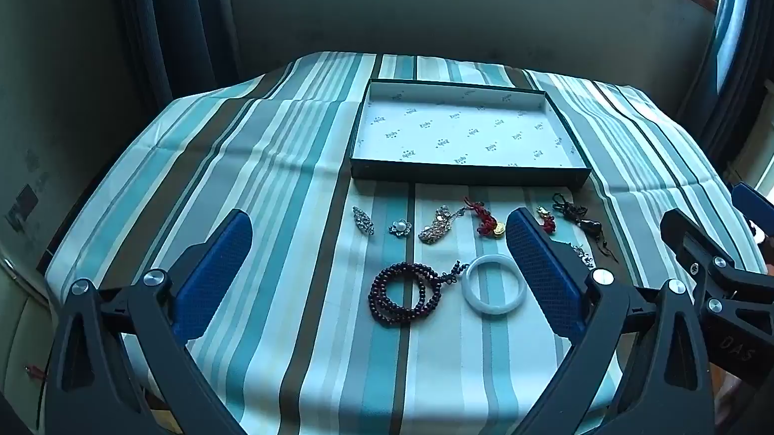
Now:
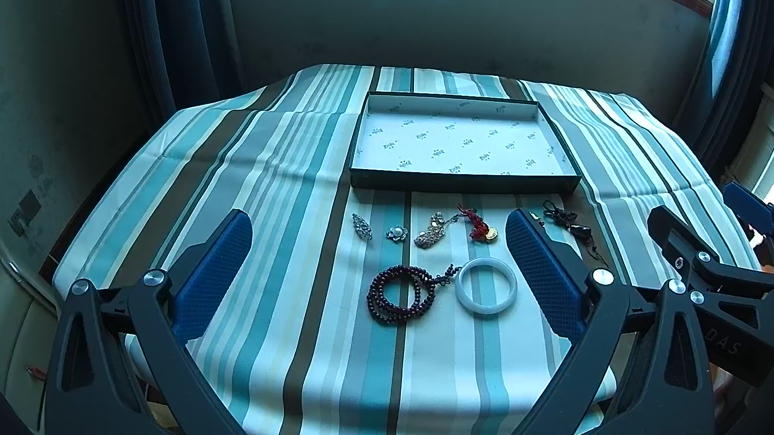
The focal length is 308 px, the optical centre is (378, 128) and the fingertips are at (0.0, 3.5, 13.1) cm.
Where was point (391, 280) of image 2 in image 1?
[394, 279]
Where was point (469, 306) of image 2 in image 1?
[477, 306]
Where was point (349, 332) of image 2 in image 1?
[349, 333]
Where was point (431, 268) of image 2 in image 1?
[437, 265]
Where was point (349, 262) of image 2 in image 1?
[349, 258]
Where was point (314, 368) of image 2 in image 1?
[312, 372]
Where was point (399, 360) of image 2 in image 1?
[402, 364]
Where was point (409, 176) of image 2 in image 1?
[412, 167]
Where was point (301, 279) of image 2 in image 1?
[298, 276]
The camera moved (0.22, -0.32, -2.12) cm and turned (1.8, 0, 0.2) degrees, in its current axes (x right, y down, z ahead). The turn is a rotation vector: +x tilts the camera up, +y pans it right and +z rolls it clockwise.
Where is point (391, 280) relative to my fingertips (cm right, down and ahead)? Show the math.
Match in image 1: (394, 279)
Lens distortion: too large to triangulate
Depth ≈ 29.6 cm
Right of the camera ≈ 1.4 cm
Down from the camera ≈ 16.1 cm
Offset = (right, down, depth) - fingertips = (1.4, 16.1, 29.6) - (0.0, 3.5, 13.1) = (1.4, 12.6, 16.5) cm
Would closing now pinch that exact spot? no
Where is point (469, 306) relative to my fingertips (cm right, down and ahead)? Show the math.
Match in image 1: (477, 306)
Lens distortion: too large to triangulate
Depth ≈ 26.0 cm
Right of the camera ≈ 9.0 cm
Down from the camera ≈ 17.8 cm
Offset = (right, down, depth) - fingertips = (9.0, 17.8, 26.0) - (0.0, 3.5, 13.1) = (9.0, 14.3, 12.9) cm
Would closing now pinch that exact spot? no
